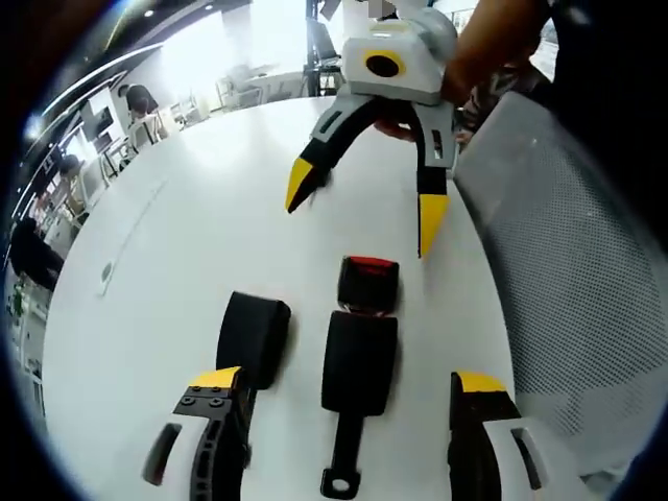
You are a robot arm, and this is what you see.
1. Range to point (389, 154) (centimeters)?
32.8 cm.
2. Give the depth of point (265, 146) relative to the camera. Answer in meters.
0.361 m.
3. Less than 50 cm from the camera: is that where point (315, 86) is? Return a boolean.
False
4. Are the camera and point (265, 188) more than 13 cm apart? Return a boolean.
True
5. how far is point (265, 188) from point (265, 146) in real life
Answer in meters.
0.150 m.
